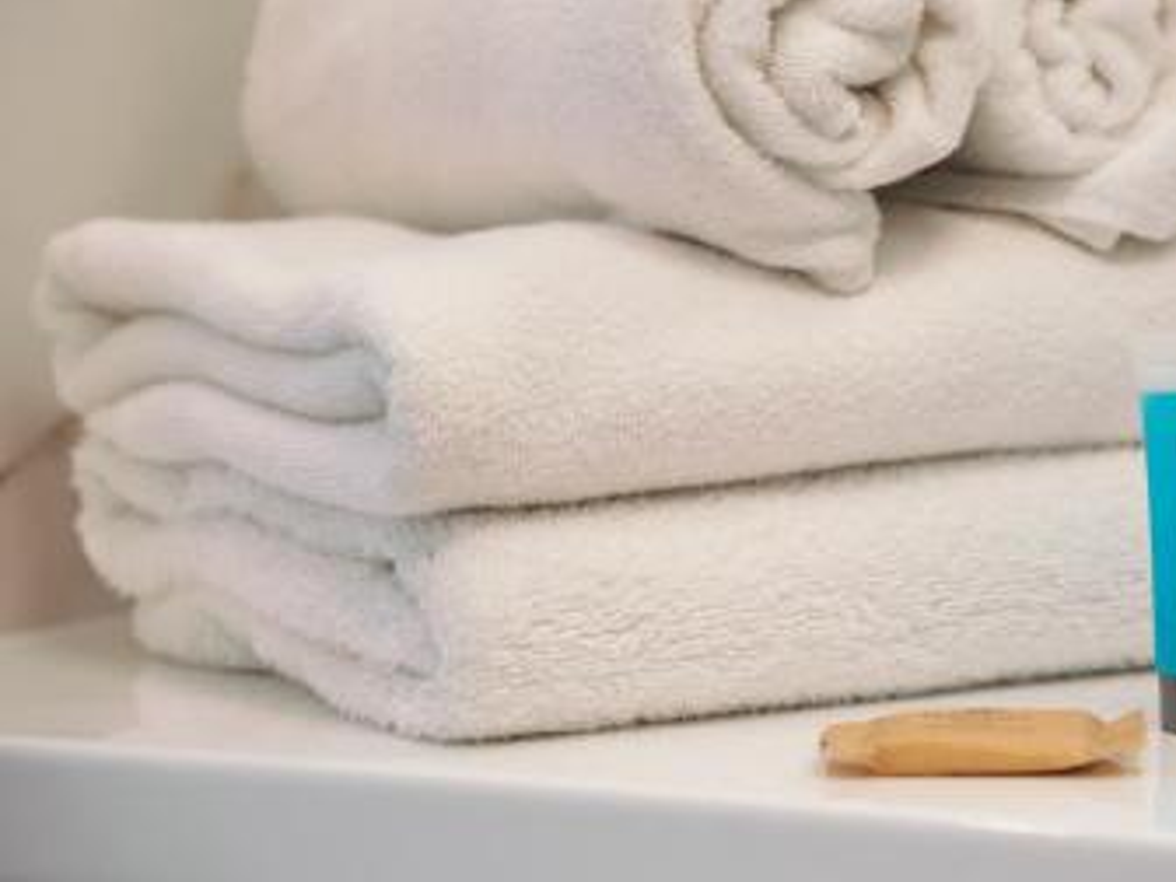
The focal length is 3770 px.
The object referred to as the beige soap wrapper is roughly 80mm long.
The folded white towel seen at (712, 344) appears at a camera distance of 1037mm.
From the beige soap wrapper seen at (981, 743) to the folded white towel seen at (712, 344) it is 157mm.
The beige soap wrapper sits 938mm from the camera.
